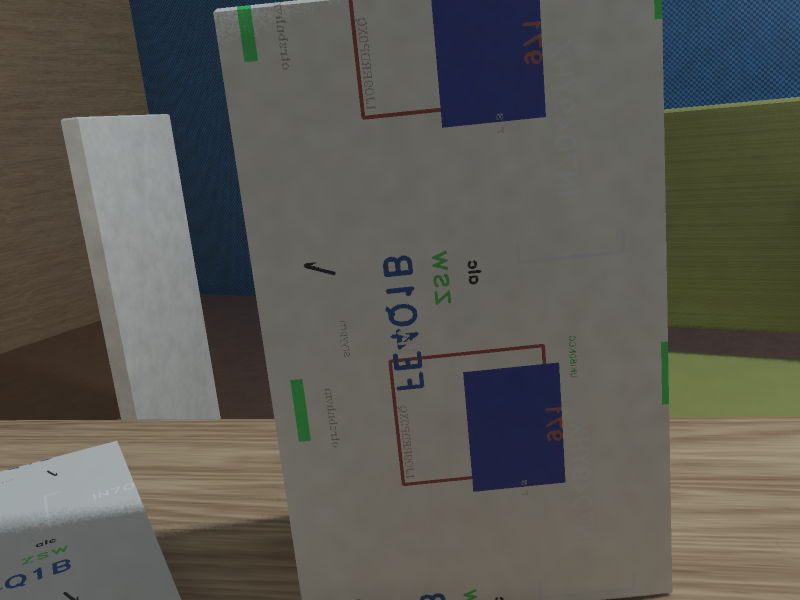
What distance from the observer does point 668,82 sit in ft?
9.412

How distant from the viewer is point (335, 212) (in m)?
0.176

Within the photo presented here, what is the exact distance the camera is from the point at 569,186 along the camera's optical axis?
0.577ft

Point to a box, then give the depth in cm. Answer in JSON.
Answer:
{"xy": [461, 290], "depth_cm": 18.1}

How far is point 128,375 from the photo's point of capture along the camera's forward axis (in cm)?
188.1

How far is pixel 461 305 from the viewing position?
182mm

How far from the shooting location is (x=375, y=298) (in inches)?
7.14

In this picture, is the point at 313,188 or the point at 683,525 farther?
the point at 683,525

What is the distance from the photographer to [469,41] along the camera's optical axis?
168 millimetres

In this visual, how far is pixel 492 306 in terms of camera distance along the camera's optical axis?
0.598 ft

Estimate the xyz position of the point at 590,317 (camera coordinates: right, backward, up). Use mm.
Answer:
(47, -184, -4)

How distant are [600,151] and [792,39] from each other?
2.938 m

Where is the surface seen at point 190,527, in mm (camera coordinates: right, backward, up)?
(-74, -264, -80)

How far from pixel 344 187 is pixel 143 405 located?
1.904 metres

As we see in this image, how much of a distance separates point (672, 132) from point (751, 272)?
24.4 centimetres

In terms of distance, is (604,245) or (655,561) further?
(655,561)

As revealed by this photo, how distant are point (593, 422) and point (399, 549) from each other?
0.061m

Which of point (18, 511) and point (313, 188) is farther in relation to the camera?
point (18, 511)
